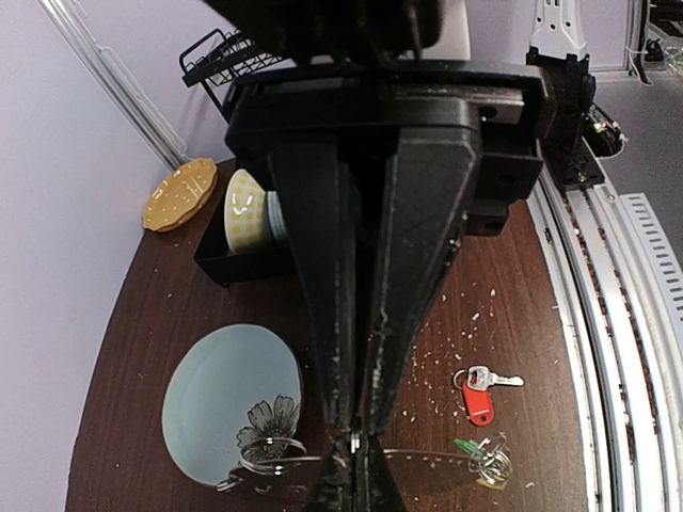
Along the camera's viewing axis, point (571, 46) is 28.9 cm out.
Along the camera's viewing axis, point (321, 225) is 8.8 cm out.
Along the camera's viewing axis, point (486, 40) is 50.3 cm out.
